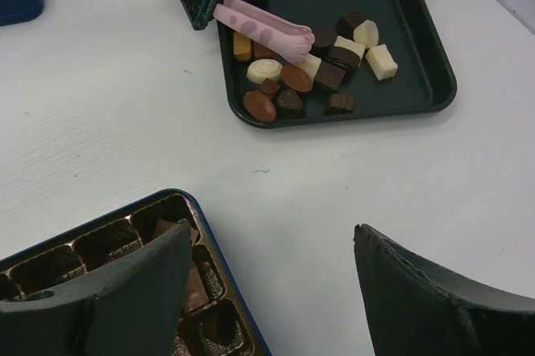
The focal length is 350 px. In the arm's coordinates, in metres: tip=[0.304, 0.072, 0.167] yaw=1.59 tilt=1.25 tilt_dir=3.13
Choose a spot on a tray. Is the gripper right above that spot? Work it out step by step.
Tray: pixel (419, 91)
Spot straight below the gripper: (253, 276)
Gap right in the image ≈ 0.175 m
Gap up in the image ≈ 0.200 m
Image right, in the arm's axes = (cos(yaw), sin(yaw)) = (cos(1.59), sin(1.59)) = (-0.019, 1.000)
Image up, in the arm's axes = (-sin(yaw), cos(yaw)) = (-1.000, -0.019)
Move = gap right × image right + gap up × image up = 0.175 × (-0.019, 1.000) + 0.200 × (-1.000, -0.019) = (-0.203, 0.171) m
New position = tip + move = (0.304, 0.072) + (-0.203, 0.171) = (0.101, 0.243) m
Distance to move = √((-0.203)² + 0.171²) = 0.265 m
Lined up (within 0.02 m)? 0.265 ≥ 0.02, so no
